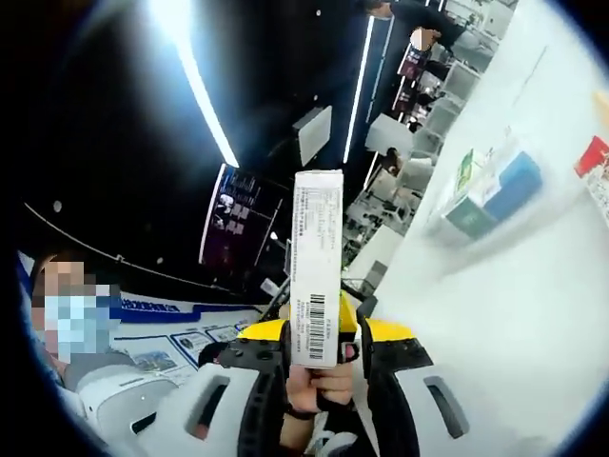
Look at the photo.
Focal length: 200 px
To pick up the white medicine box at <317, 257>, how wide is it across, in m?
It's about 0.026 m across.

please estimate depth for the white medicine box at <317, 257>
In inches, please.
Around 4.1 in.

